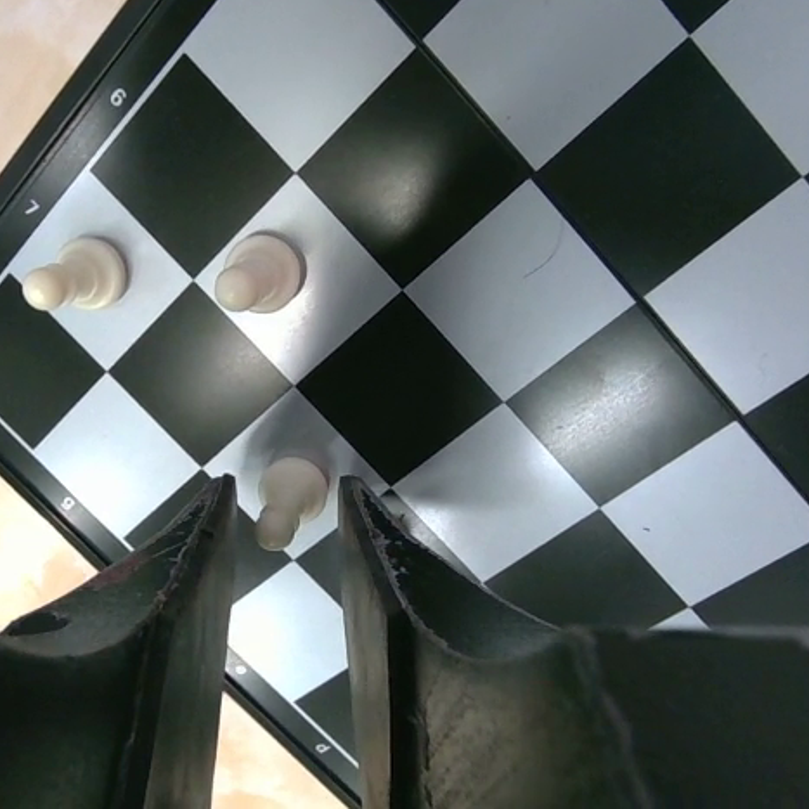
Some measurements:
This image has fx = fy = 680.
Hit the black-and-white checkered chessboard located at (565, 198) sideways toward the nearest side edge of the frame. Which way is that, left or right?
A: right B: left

A

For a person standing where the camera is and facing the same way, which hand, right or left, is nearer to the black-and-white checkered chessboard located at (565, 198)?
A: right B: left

A

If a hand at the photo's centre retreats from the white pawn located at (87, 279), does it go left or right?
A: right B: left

A

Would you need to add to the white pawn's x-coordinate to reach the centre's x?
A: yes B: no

A

